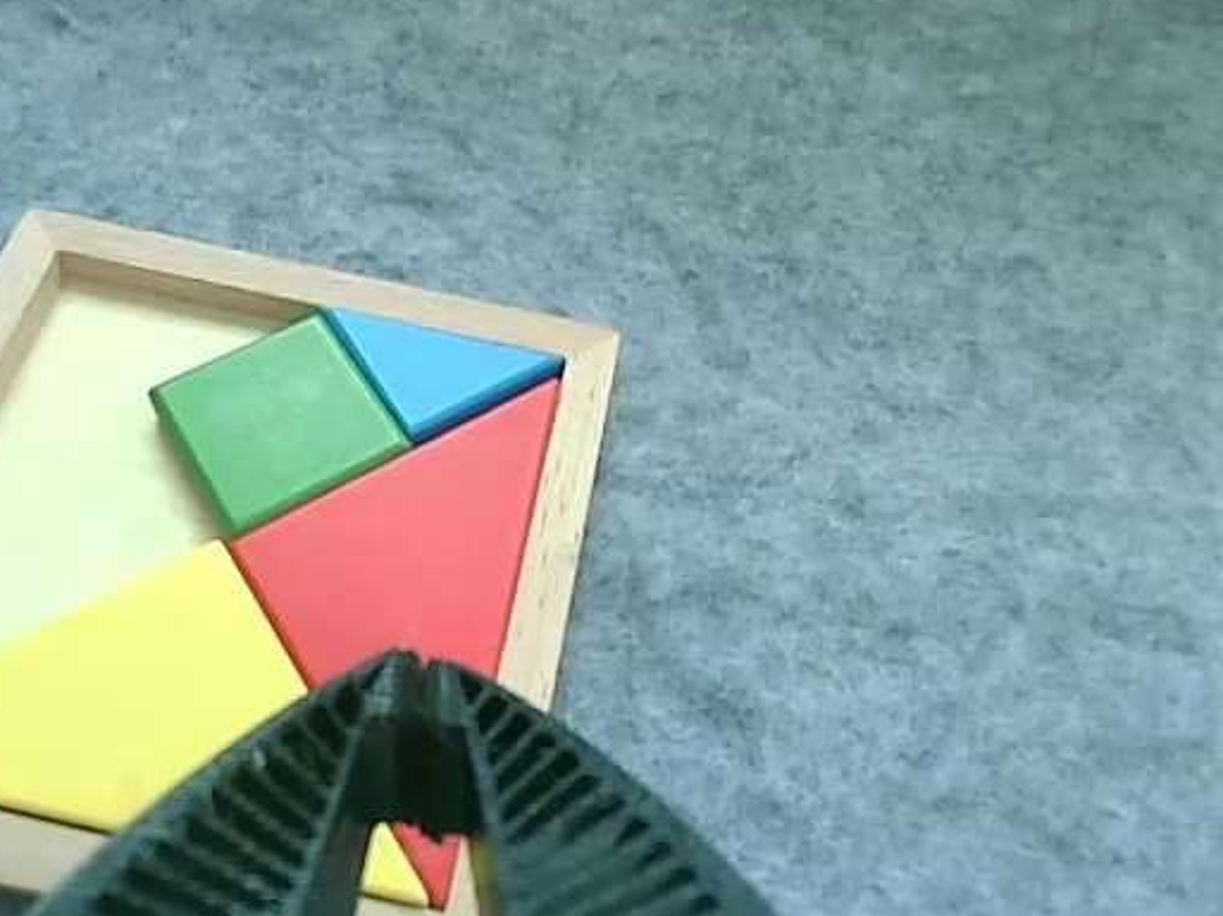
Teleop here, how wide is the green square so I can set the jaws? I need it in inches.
1.4
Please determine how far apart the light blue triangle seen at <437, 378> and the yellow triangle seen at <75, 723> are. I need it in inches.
3.3
